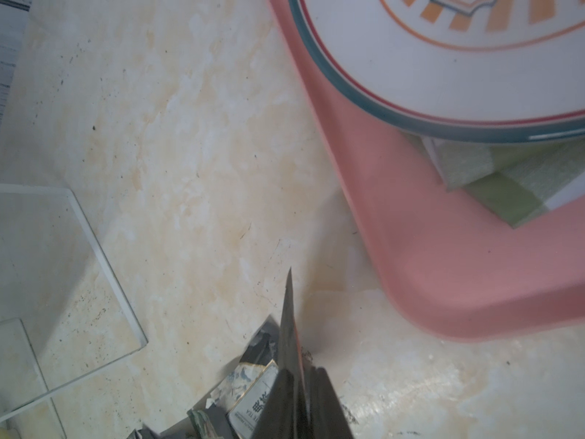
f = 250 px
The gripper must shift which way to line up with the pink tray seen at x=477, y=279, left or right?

right

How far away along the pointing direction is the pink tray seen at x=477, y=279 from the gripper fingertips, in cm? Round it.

approx. 3 centimeters

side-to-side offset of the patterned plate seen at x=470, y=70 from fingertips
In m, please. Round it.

0.06 meters right

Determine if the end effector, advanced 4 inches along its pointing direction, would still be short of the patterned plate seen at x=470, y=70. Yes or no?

no

